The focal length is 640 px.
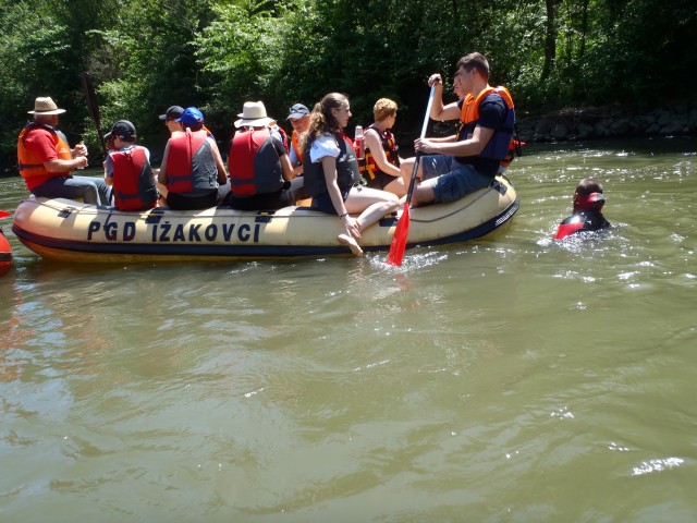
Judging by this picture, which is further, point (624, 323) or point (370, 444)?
point (624, 323)

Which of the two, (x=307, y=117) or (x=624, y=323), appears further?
(x=307, y=117)

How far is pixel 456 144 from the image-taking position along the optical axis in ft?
16.1

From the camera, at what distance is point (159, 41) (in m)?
23.0

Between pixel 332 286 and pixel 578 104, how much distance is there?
41.5 ft

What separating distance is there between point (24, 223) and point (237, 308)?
2.95 m

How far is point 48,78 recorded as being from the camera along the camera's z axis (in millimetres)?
28172

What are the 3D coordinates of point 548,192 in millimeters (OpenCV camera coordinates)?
(2337, -809, 7508)

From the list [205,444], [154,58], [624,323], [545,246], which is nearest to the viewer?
[205,444]

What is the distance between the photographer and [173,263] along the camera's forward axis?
5578mm

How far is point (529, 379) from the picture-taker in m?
2.71

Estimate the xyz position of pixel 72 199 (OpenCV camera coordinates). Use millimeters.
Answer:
(-2651, -591, 6164)

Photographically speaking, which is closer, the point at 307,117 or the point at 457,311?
the point at 457,311

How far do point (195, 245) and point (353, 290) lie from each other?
1.87 meters

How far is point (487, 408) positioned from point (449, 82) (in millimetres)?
15472

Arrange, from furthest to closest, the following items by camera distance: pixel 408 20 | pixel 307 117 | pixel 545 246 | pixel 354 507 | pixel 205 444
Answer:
pixel 408 20 > pixel 307 117 > pixel 545 246 > pixel 205 444 > pixel 354 507

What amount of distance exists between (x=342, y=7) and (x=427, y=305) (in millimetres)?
15444

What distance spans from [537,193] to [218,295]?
178 inches

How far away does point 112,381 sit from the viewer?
3070mm

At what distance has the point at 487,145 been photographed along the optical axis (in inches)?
201

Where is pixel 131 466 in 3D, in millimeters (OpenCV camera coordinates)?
(-787, 743, 2324)

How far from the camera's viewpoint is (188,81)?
73.6ft

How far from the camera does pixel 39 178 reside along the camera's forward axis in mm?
6055
